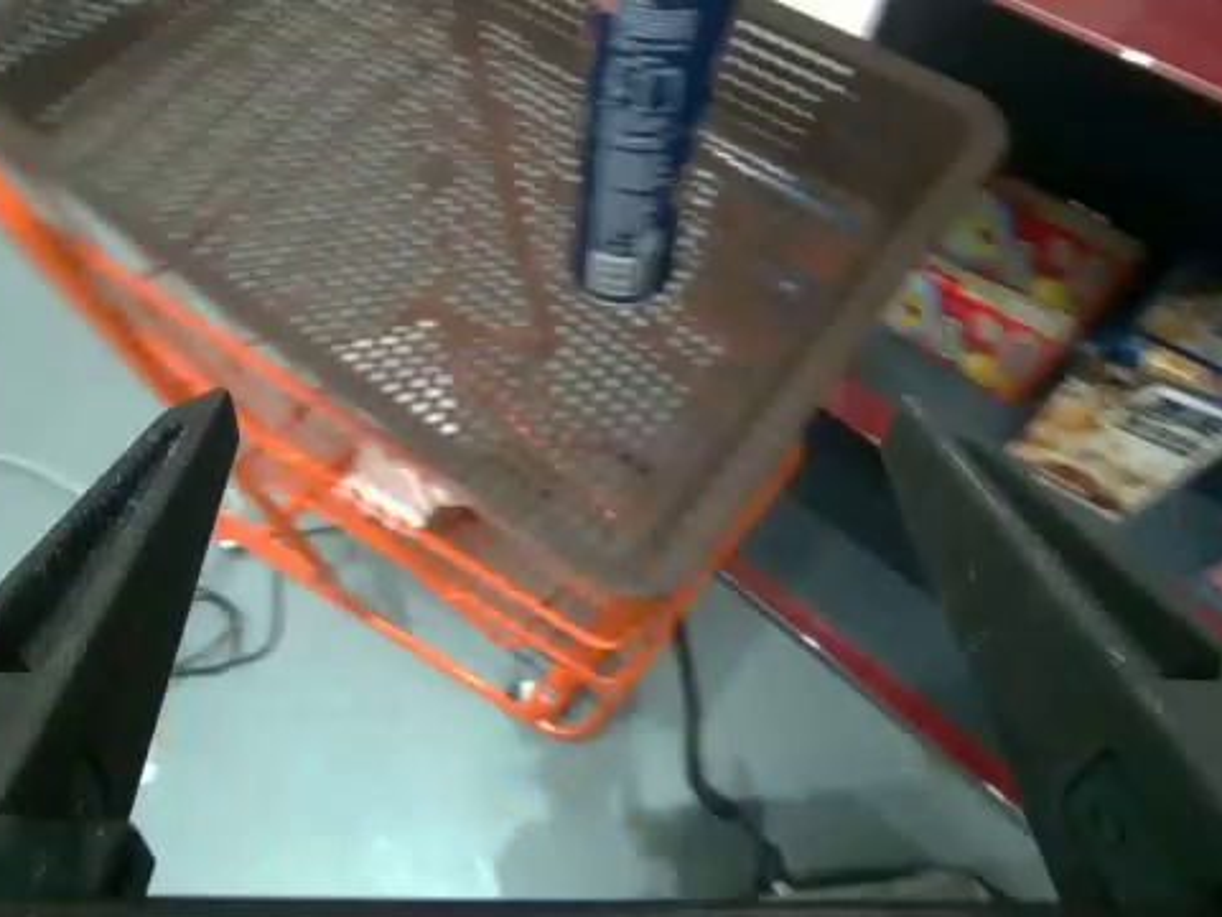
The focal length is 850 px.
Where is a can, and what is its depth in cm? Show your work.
Location: (642, 141)
Opposite edges: (587, 139), (690, 153)
Size in the image = √((690 - 587)² + (153 - 139)²) = 104 px
Actual size ≈ 5.3 cm
Depth = focal length × actual size / size in the image = 850 × 5.3 / 104 = 43.3 cm
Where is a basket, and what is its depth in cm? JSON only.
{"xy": [316, 207], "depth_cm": 58.4}
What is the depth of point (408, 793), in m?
1.106
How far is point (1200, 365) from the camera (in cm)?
63.1
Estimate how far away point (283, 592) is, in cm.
120.7
